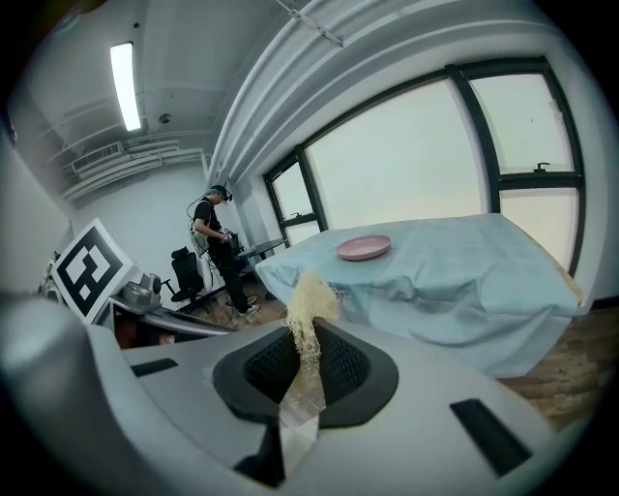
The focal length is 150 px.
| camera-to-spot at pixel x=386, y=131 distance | 0.96 m |
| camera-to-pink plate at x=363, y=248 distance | 0.67 m |
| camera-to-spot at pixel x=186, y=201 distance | 2.14 m |
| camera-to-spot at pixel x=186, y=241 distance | 2.15 m |
